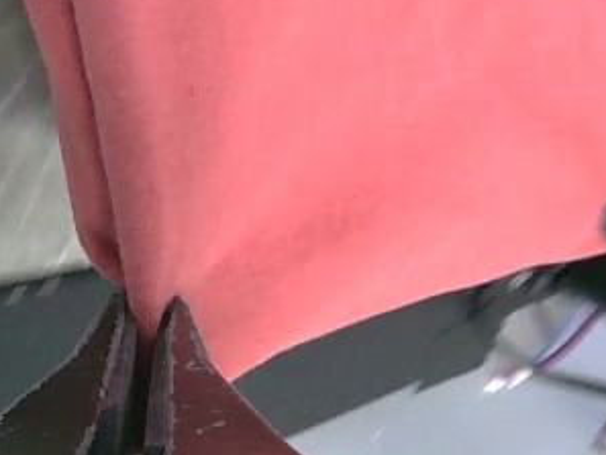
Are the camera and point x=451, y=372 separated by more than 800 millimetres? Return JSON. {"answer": false}
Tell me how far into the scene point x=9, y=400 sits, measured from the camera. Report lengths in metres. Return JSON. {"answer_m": 0.246}
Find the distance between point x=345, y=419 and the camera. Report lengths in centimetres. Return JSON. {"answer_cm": 41.4}
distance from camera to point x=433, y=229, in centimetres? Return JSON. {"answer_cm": 25.5}
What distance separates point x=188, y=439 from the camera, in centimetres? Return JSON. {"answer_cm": 8.1}
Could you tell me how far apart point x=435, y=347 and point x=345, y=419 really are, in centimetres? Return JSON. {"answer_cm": 6.5}
